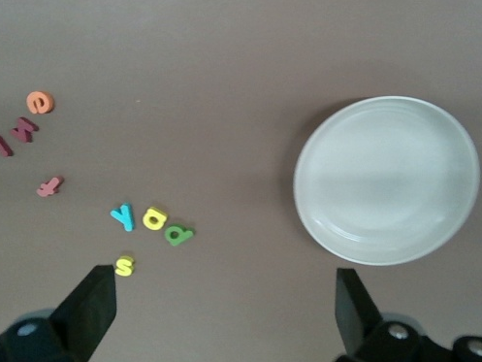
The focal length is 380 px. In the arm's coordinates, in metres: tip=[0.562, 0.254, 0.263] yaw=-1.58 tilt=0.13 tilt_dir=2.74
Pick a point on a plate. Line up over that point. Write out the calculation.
Plate: at (388, 171)
Where the gripper would land: (253, 135)
Error right in the picture ≈ 0.153 m
Error up in the picture ≈ -0.040 m
Picture right, in the arm's axes = (cos(yaw), sin(yaw)) = (cos(-1.58), sin(-1.58)) = (-0.009, -1.000)
Picture up, in the arm's axes = (-sin(yaw), cos(yaw)) = (1.000, -0.009)
Move = error right × picture right + error up × picture up = 0.153 × (-0.009, -1.000) + (-0.040) × (1.000, -0.009) = (-0.041, -0.153) m
Goal = tip + move = (0.562, 0.254) + (-0.041, -0.153) = (0.521, 0.101) m
Length of the move = √((-0.041)² + (-0.153)²) = 0.158 m
Already lined up (within 0.02 m)? 0.158 ≥ 0.02, so no
